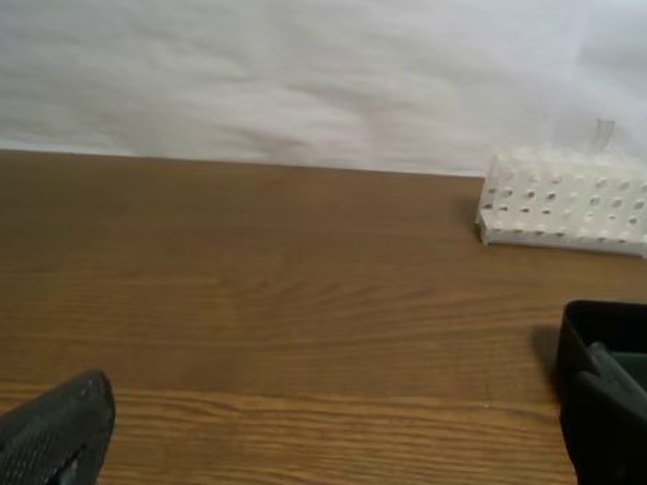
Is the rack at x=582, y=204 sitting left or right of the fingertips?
right
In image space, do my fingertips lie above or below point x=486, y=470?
above
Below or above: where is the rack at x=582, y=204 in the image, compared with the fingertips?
above
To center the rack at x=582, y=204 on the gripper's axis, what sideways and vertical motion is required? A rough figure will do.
9 inches right and 4 inches down
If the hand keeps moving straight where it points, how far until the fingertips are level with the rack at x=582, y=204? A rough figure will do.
~14 inches
